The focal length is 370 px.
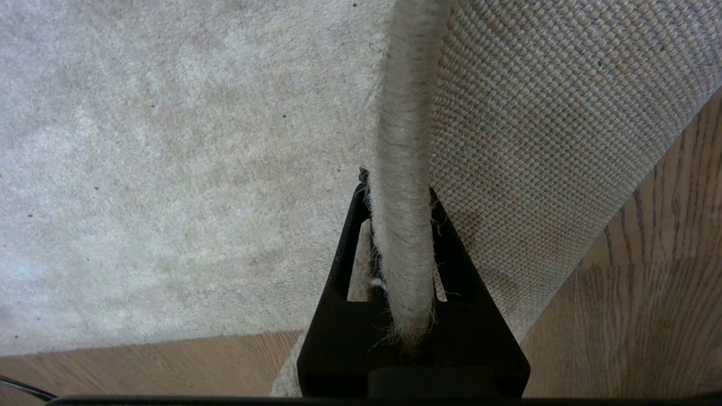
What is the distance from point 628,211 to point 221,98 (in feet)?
1.072

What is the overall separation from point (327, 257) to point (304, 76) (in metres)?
0.172

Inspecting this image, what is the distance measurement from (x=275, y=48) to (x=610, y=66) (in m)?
0.208

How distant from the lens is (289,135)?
0.286 m

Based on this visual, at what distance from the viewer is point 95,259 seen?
0.398m

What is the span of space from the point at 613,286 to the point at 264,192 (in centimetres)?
32.9

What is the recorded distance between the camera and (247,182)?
1.039 ft

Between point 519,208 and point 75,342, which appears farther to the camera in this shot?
point 75,342

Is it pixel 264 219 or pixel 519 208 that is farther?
pixel 264 219

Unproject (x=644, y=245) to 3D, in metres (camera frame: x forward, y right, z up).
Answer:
(0.304, 0.237, -0.032)

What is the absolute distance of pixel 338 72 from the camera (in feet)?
0.838

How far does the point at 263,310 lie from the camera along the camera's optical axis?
0.412 m

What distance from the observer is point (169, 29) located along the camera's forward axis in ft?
0.822

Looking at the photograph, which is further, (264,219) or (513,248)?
(264,219)

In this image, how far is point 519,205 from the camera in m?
0.244

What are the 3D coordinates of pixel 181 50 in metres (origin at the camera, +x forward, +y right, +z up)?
(0.258, -0.129, 0.112)

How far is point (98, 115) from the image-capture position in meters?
0.296
